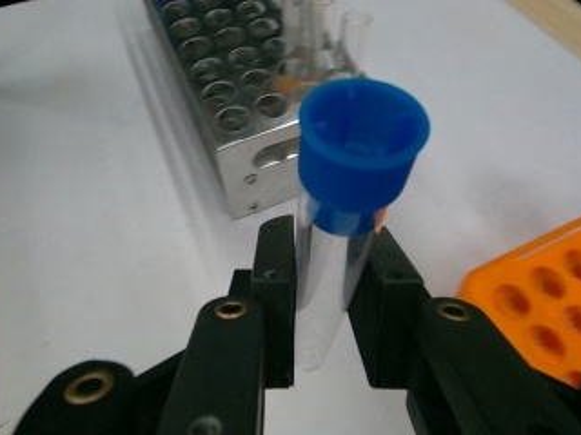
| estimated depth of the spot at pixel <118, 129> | 31.5 centimetres. |
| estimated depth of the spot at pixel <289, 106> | 22.5 centimetres. |
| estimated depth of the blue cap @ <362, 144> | 5.6 centimetres. |
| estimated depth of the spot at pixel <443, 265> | 25.5 centimetres. |
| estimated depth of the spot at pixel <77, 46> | 36.7 centimetres. |
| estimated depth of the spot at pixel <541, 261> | 20.4 centimetres. |
